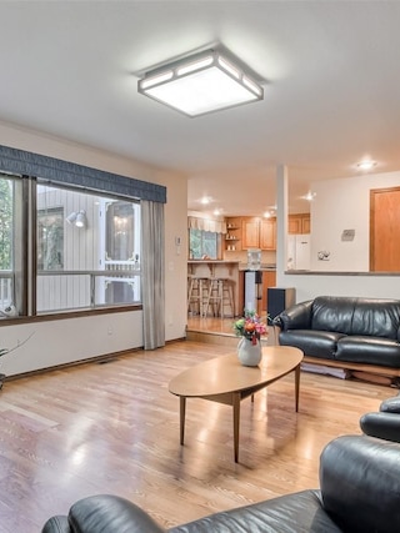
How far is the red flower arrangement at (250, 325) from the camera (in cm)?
296.3
